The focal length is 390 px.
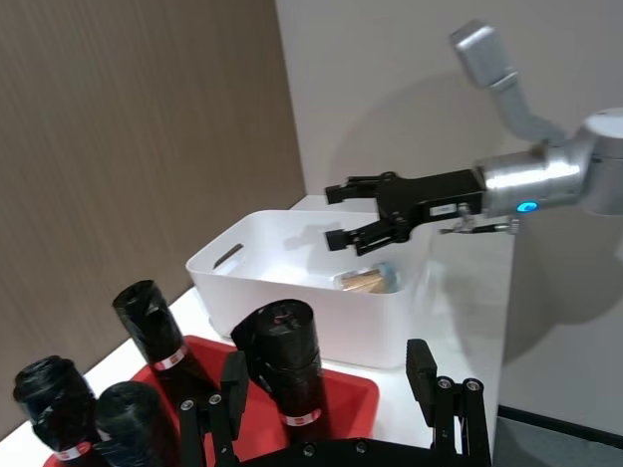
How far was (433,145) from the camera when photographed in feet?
2.693

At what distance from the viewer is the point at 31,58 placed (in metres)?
0.435

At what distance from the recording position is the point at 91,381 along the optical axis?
1.685 ft

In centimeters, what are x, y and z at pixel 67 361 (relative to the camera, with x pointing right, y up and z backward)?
(-18.8, -9.9, -30.0)

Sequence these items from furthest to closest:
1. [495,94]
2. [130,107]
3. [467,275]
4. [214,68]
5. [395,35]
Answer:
1. [395,35]
2. [214,68]
3. [467,275]
4. [130,107]
5. [495,94]

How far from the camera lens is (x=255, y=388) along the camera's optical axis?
42.3 cm

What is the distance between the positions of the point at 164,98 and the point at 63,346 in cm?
37.8

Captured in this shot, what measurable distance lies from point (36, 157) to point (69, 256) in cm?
12.5

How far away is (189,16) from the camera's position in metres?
0.629

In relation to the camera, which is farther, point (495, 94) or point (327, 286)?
point (327, 286)

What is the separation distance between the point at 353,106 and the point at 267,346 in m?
0.682

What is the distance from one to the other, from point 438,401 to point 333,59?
80.6 cm

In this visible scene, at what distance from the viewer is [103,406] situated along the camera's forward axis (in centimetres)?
23.9

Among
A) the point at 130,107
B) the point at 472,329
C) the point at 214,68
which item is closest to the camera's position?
the point at 472,329

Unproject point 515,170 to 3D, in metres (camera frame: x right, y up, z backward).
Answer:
(0.180, 0.055, -0.344)

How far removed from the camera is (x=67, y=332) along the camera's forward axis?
0.497m

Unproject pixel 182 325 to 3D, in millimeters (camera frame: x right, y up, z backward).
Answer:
(-193, -138, -590)

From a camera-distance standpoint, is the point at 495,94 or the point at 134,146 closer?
the point at 495,94

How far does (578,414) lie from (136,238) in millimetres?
1112

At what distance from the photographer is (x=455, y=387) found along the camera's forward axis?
0.154 meters

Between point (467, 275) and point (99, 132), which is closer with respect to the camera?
point (99, 132)

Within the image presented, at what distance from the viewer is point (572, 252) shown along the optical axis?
81.4 centimetres

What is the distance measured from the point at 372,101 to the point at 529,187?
21.72 inches
